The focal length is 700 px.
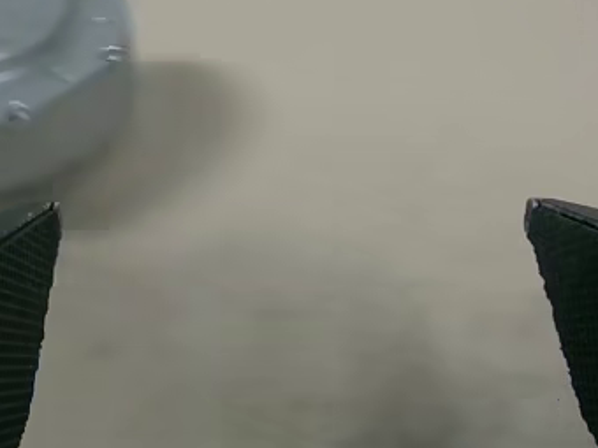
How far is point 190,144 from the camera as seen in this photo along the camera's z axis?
23.0 cm

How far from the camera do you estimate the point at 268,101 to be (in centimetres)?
24.4

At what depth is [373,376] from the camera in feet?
0.537

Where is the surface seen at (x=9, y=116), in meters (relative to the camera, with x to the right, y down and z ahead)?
(-0.072, -0.026, 0.165)

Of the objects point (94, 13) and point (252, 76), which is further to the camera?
point (252, 76)

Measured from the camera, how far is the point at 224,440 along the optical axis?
15.7 centimetres

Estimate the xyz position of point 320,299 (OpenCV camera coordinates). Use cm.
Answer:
(0.5, 1.9, 18.0)

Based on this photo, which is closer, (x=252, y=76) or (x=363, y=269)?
(x=363, y=269)

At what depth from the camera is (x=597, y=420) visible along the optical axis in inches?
3.71

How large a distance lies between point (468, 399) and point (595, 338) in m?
0.068

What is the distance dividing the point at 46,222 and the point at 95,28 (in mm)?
110

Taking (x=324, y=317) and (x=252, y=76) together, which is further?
(x=252, y=76)

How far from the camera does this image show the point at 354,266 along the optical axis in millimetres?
186

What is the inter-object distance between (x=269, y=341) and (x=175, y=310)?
2.8 centimetres

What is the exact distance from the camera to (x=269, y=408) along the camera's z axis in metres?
0.161

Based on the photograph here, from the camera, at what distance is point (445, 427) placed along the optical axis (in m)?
0.153

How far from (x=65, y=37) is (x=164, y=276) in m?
0.071

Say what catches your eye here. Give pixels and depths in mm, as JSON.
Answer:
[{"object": "lid", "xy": [4, 32], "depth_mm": 175}]
